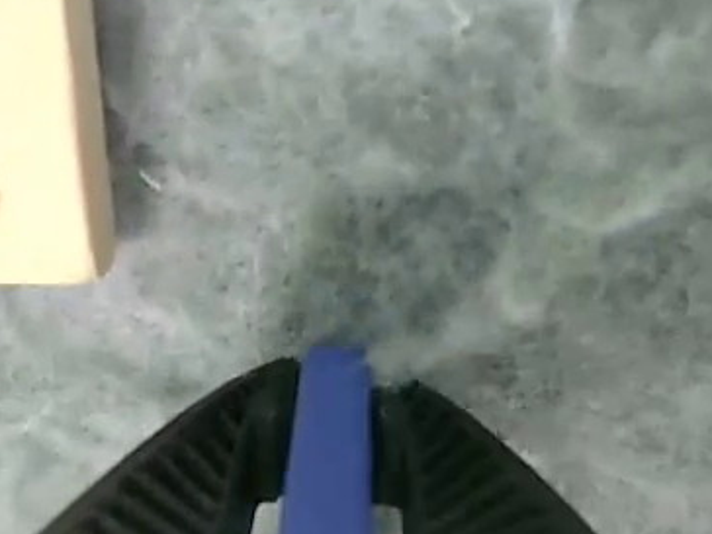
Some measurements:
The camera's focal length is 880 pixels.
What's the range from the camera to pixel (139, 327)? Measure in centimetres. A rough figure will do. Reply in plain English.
It's about 12 cm away.

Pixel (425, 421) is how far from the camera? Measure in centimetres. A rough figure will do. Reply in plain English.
11 cm, roughly.

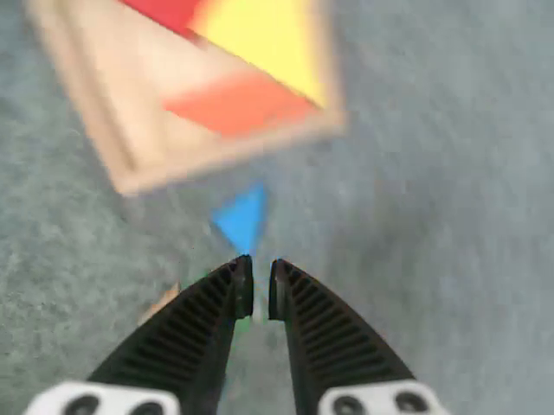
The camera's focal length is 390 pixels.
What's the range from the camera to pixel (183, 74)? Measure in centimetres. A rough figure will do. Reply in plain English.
It's about 19 cm away.

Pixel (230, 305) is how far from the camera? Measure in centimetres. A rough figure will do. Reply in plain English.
11 cm, roughly.

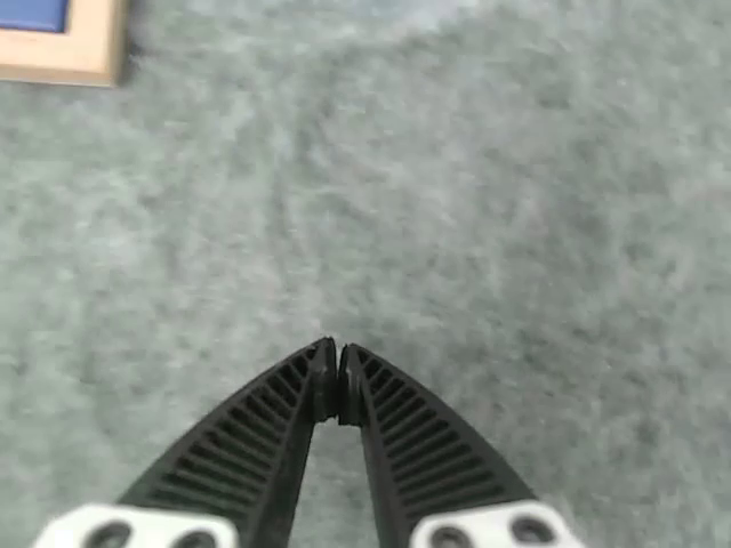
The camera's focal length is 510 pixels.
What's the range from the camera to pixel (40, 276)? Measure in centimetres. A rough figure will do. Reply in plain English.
It's about 13 cm away.

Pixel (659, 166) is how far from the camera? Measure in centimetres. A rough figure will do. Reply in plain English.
16 cm, roughly.

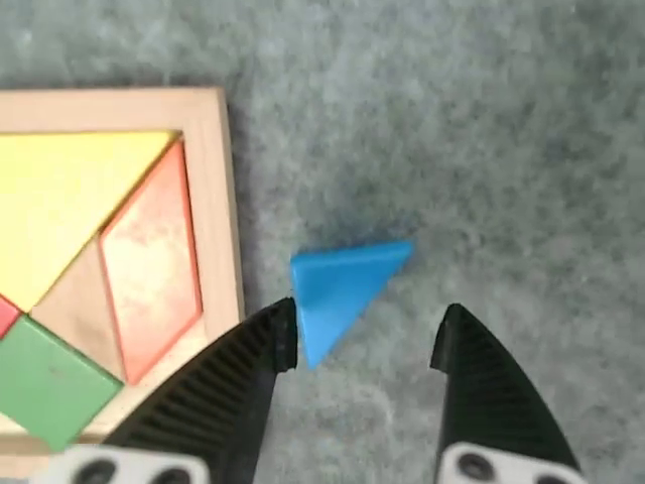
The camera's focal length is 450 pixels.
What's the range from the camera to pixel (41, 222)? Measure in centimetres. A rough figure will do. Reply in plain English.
It's about 12 cm away.

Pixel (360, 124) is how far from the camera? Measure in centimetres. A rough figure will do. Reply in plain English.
12 cm, roughly.

